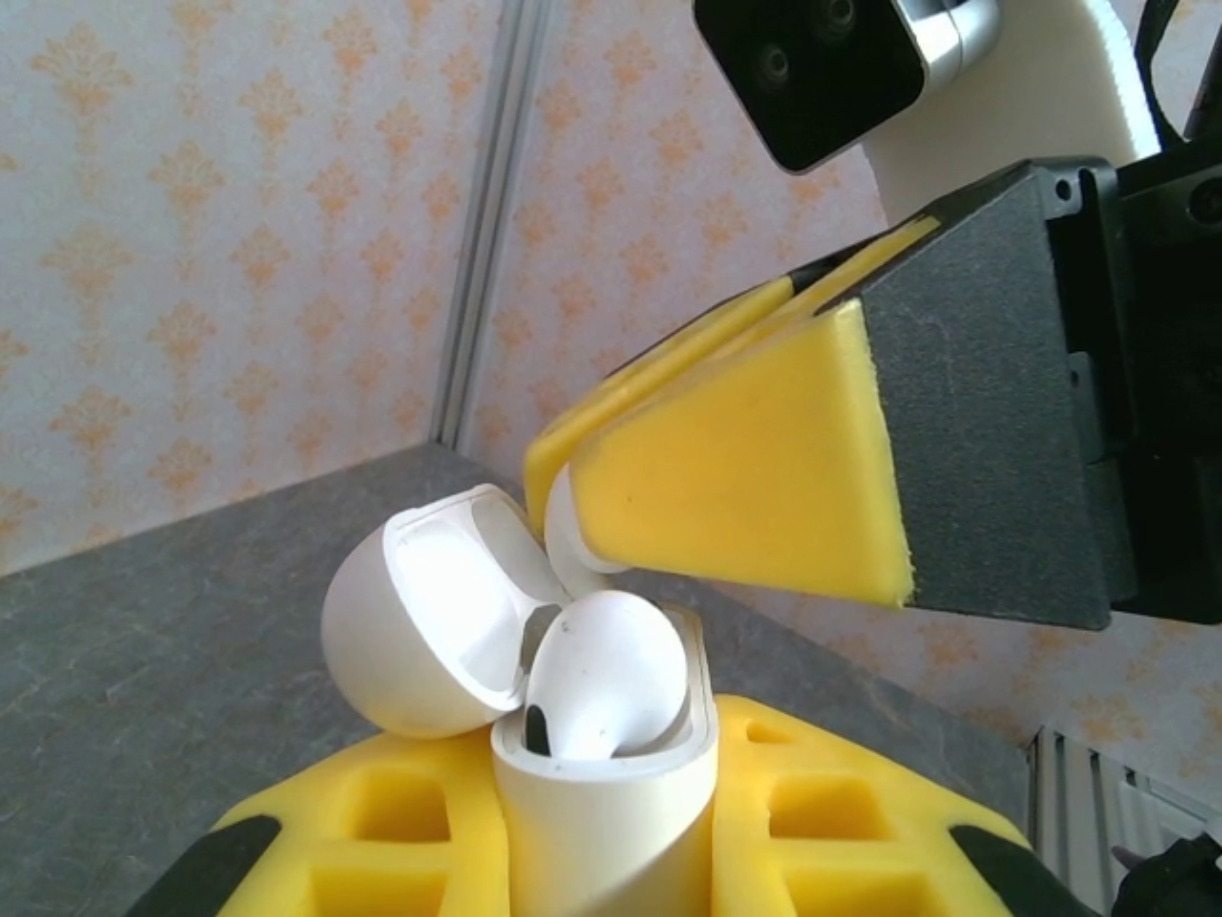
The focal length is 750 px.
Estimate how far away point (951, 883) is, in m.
0.061
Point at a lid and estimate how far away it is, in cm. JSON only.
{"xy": [430, 612], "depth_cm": 6.8}
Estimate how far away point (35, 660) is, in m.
0.482
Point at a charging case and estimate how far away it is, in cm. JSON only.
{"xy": [608, 831], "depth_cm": 6.2}
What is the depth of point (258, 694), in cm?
50.4
